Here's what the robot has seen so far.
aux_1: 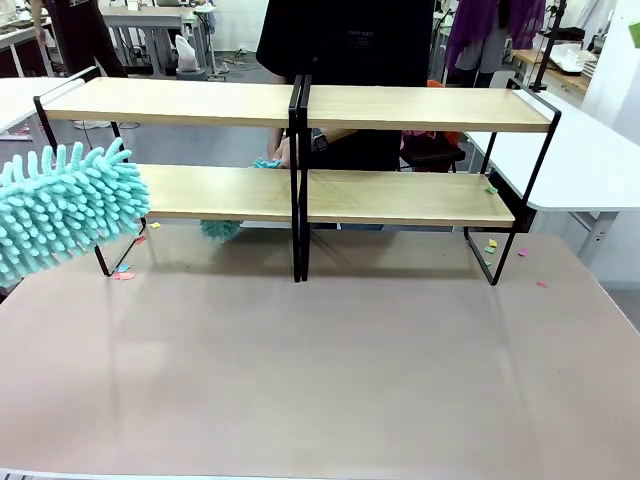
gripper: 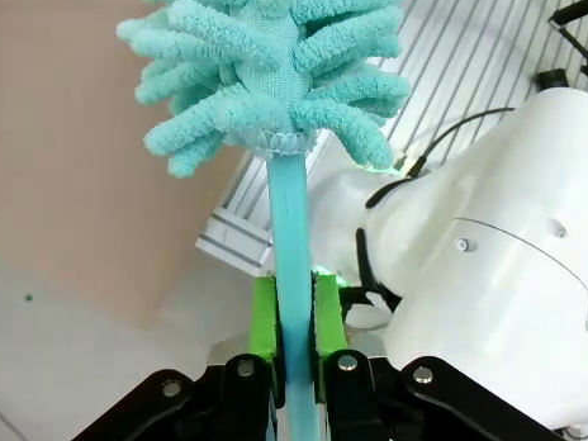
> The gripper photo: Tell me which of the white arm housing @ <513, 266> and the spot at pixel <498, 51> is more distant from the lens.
The farther one is the spot at pixel <498, 51>.
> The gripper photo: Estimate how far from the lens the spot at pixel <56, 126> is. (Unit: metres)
It's roughly 0.392 metres from the lens.
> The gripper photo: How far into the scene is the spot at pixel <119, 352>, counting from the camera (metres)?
Looks like 1.257 metres.
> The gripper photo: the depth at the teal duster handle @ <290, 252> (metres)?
Its depth is about 0.123 metres.
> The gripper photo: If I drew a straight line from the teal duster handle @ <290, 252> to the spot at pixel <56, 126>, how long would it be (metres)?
Close to 0.363 metres.
